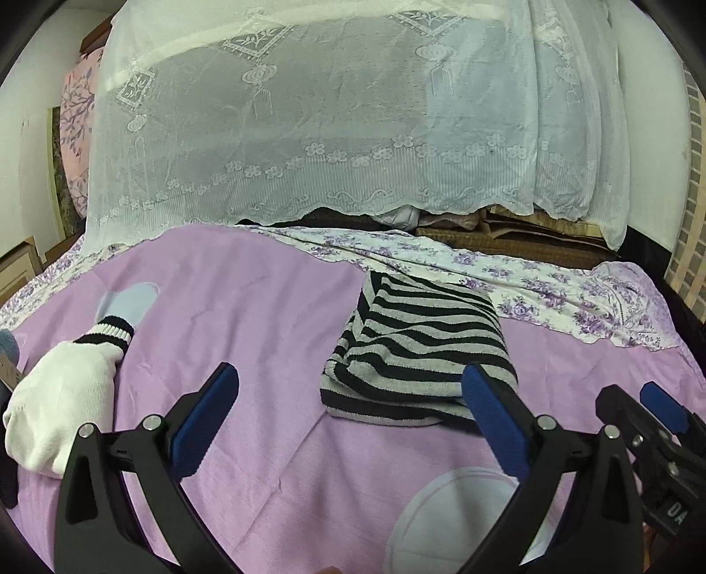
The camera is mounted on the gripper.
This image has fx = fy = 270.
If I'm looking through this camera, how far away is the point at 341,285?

456 mm.

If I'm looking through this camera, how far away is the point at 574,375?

262 mm.

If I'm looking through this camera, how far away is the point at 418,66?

480 mm.

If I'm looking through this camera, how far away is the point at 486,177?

564 mm.

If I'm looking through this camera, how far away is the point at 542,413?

227 mm.

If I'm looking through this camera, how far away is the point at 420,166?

598 mm.

